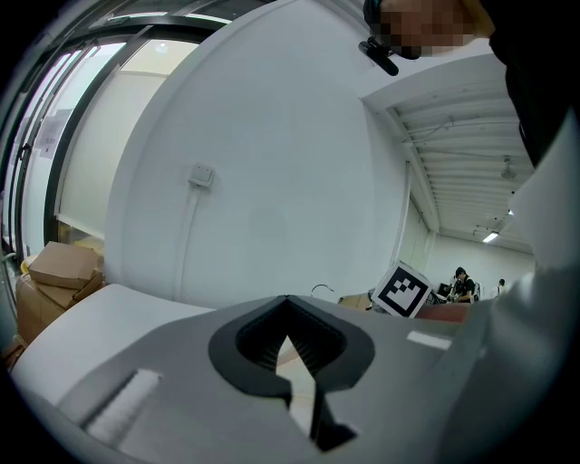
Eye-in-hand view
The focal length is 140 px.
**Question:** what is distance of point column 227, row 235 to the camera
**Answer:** Its depth is about 0.577 metres.

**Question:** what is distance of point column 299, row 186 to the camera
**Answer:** Its depth is about 0.699 metres.

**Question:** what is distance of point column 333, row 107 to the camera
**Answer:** Its depth is about 0.724 metres.

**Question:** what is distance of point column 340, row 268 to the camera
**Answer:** Its depth is about 0.950 metres.

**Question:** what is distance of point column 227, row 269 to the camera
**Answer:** Its depth is about 0.594 metres.

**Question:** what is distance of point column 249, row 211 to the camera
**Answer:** Its depth is about 0.605 metres.

